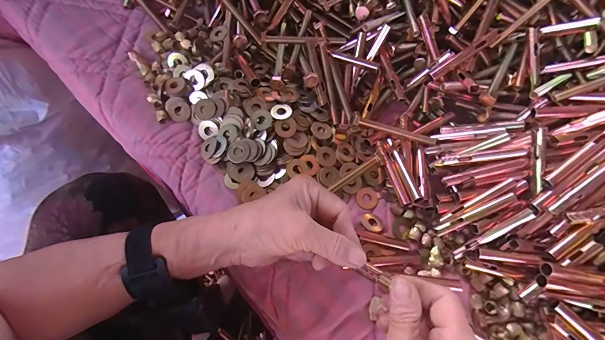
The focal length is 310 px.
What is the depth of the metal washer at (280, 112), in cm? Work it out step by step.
Endpoints: (270, 112), (292, 112)
Physical size ~ 2.6 cm
Size in the image = 292 - 270 = 22 px
Depth = focal length * physical size / size in the image = 310 * 2.6 / 22 = 36.6 cm
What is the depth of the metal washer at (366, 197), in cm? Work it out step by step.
Endpoints: (355, 198), (378, 198)
Physical size ~ 2.7 cm
Size in the image = 378 - 355 = 23 px
Depth = focal length * physical size / size in the image = 310 * 2.7 / 23 = 36.4 cm
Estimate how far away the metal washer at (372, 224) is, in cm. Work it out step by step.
Endpoints: (361, 217), (382, 230)
Physical size ~ 2.7 cm
Size in the image = sqrt((382 - 361)**2 + (230 - 217)**2) = 25 px
Depth = focal length * physical size / size in the image = 310 * 2.7 / 25 = 33.5 cm
